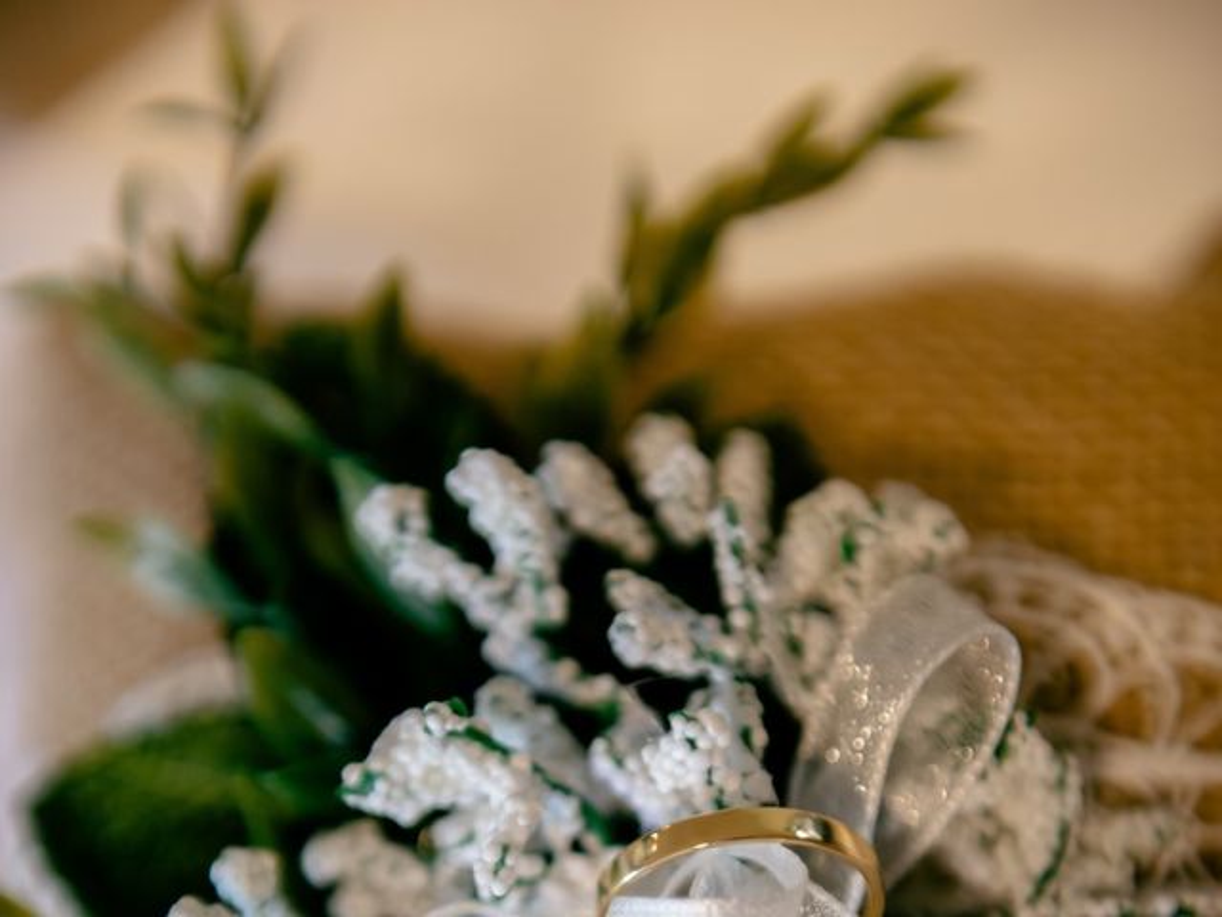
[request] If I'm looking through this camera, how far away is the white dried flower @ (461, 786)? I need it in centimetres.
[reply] Approximately 12.6 centimetres.
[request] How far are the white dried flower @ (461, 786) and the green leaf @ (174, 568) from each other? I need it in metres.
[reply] approx 0.040 metres
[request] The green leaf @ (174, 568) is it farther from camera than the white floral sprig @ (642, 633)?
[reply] Yes.
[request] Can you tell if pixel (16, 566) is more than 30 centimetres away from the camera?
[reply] No.
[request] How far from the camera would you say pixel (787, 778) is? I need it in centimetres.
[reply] The depth is 13.7 centimetres.
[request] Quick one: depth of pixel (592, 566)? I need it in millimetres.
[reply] 141 millimetres or so.
